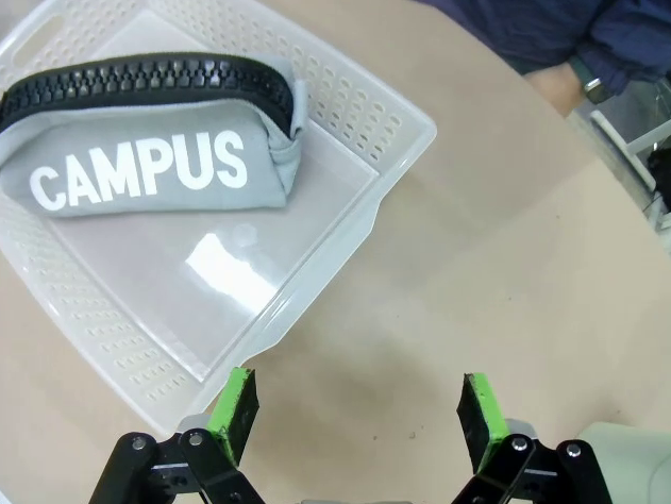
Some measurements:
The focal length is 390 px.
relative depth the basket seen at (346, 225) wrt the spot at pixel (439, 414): -1.4 in
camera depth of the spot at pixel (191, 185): 9.1 in
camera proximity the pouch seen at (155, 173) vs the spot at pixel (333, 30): The pouch seen at (155, 173)
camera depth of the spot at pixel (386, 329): 9.7 in
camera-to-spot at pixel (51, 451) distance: 8.7 in
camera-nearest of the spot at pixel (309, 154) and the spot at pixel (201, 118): The spot at pixel (201, 118)
